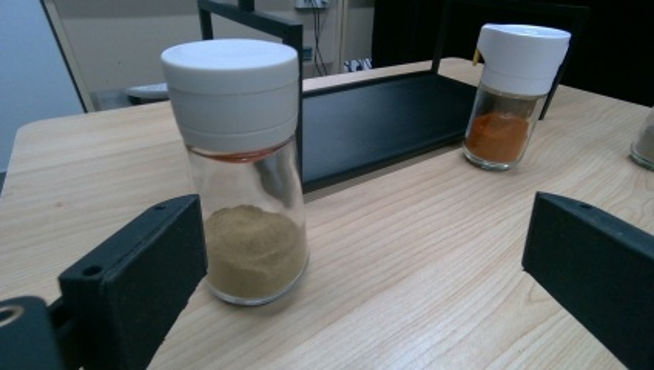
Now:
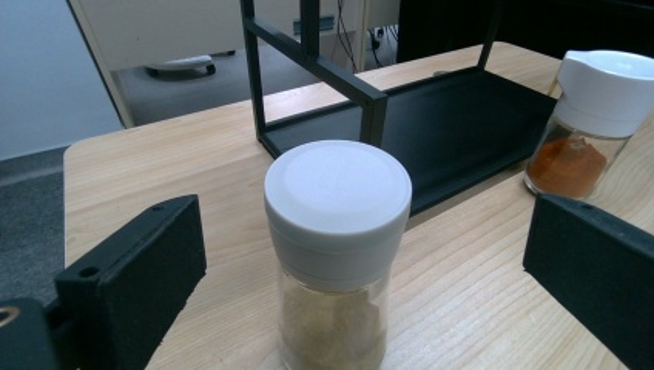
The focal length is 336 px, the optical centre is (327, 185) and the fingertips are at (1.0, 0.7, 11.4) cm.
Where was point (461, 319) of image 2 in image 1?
[389, 254]
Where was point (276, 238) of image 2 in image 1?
[174, 102]
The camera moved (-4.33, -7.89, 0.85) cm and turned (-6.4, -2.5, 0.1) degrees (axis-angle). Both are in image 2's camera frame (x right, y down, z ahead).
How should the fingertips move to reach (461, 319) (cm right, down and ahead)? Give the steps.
Same point in image 1: (389, 254)
Lens distortion: small
Corrected for the turn = (389, 254) rotated by (6.4, 2.5, -0.1) degrees = (403, 216)
Disparity in y = 216 - 319 = -103 px
Pixels from centre = 216 - 185 = 31 px
Depth = (focal length * move down - pixels from centre * move ahead) / disparity = (336 * (-7.89) - 31 * 0.85) / (-103) = (-2651.04 - 26.35) / (-103) = -2677.39 / (-103) = 26.0 cm
Right of the camera ~ 10.5 cm
Down from the camera ~ 10.5 cm
From the fingertips = (right, down, depth) - fingertips = (10.5, 10.5, 26.0) - (1.0, 0.7, 11.4) = (9.5, 9.8, 14.6) cm
Would the fingertips close on that exact spot? no
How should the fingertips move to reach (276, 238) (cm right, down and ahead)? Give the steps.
Same point in image 1: (174, 102)
Lens distortion: small
Corrected for the turn = (174, 102) rotated by (6.4, 2.5, -0.1) degrees = (186, 63)
Disparity in y = 63 - 238 = -175 px
Pixels from centre = 63 - 185 = -122 px
Depth = (focal length * move down - pixels from centre * move ahead) / disparity = (336 * (-7.89) - (-122) * 0.85) / (-175) = (-2651.04 - (-103.7)) / (-175) = -2547.34 / (-175) = 14.6 cm
Right of the camera = (x - centre x) * depth / focal length = (276 - 327) * 14.6 / 336 = -2.2 cm
Down from the camera = (y - centre y) * depth / focal length = (238 - 185) * 14.6 / 336 = 2.3 cm
From the fingertips = (right, down, depth) - fingertips = (-2.2, 2.3, 14.6) - (1.0, 0.7, 11.4) = (-3.2, 1.6, 3.2) cm
Would the fingertips close on that exact spot? no
